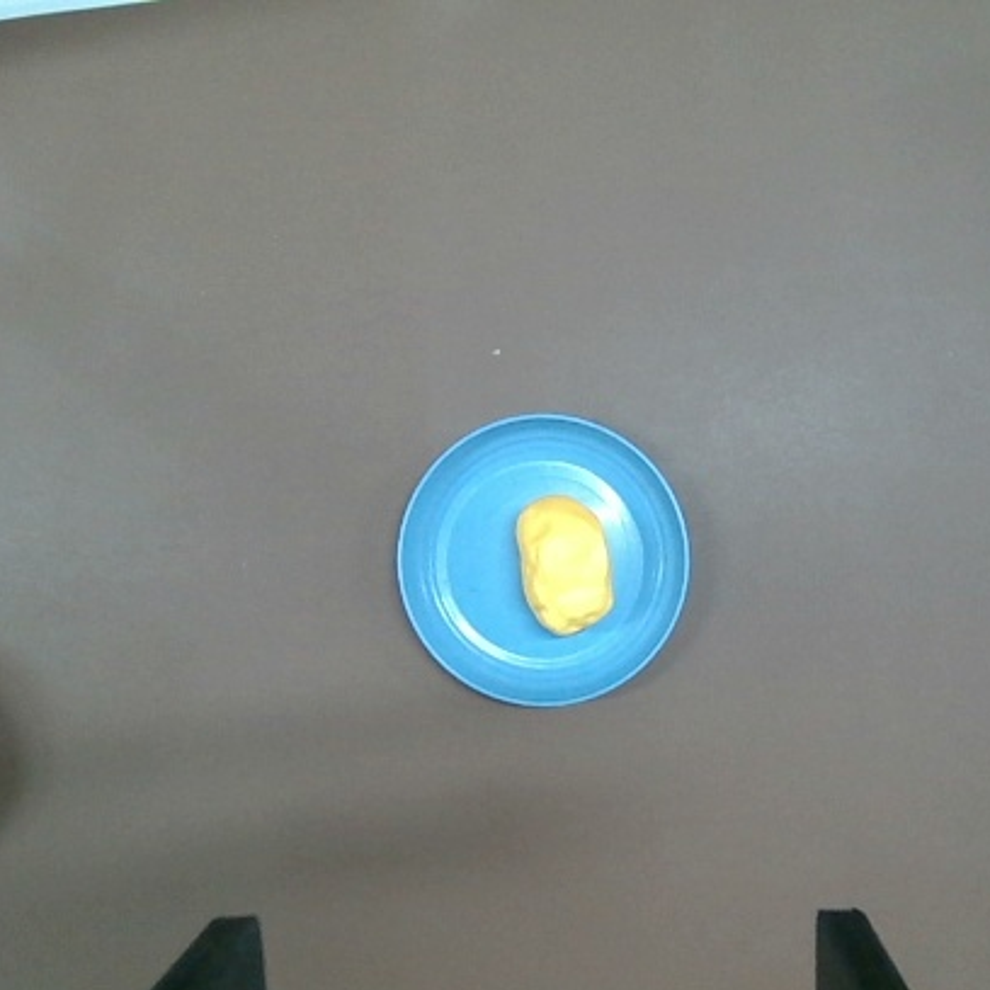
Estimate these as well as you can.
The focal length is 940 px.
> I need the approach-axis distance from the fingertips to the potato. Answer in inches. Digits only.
17.6
